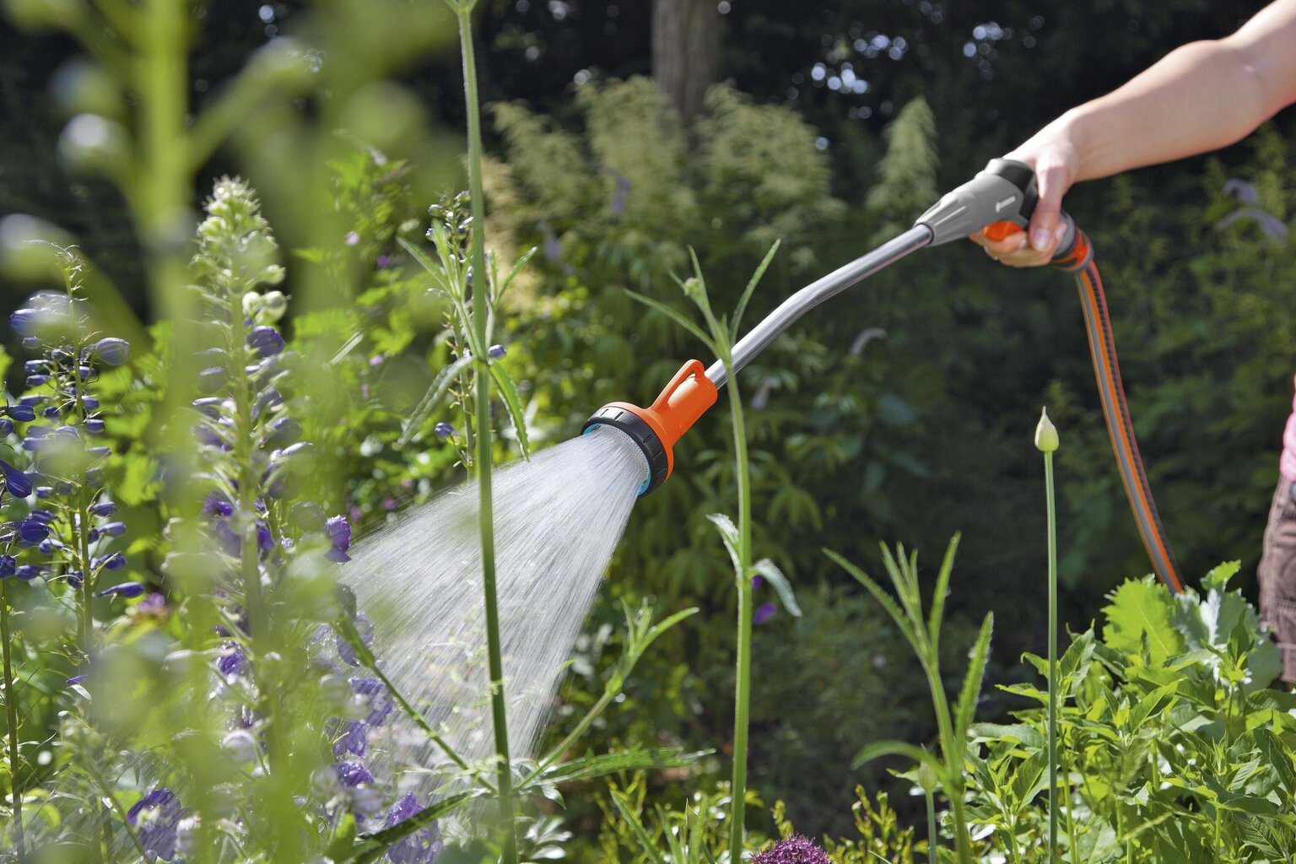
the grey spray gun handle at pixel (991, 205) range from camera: 1.9 m
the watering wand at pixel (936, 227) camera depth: 1.8 m
